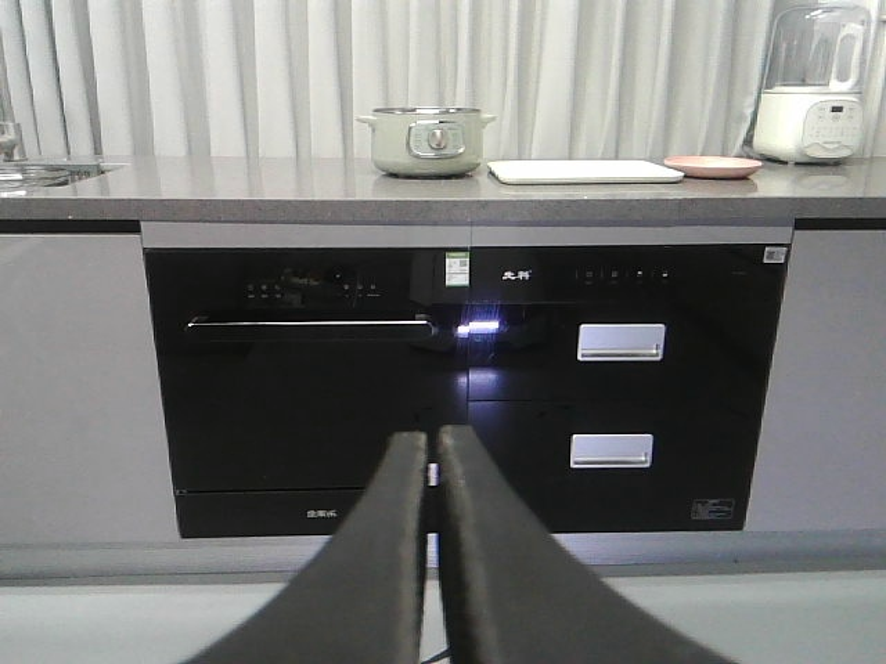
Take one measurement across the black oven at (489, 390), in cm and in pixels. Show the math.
Physical size ≈ 117.4 cm
Edge pixels: (162, 393), (764, 388)
Size in the image = √((764 - 162)² + (393 - 388)²) = 602 px
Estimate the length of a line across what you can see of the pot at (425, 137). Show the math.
Physical size ≈ 14.1 cm
Edge pixels: (425, 107), (425, 176)
Size in the image = 176 - 107 = 69 px
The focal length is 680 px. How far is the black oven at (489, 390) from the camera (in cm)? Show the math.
Depth = focal length × physical size / size in the image = 680 × 117.4 / 602 = 132.6 cm
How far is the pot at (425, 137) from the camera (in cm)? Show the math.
Depth = focal length × physical size / size in the image = 680 × 14.1 / 69 = 139.0 cm
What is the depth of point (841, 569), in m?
1.519
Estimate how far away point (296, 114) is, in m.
1.808
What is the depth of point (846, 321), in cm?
132.2
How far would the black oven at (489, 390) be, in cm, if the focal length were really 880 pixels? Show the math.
Depth = focal length × physical size / size in the image = 880 × 117.4 / 602 = 171.6 cm
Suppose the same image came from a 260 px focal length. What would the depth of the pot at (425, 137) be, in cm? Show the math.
Depth = focal length × physical size / size in the image = 260 × 14.1 / 69 = 53.1 cm
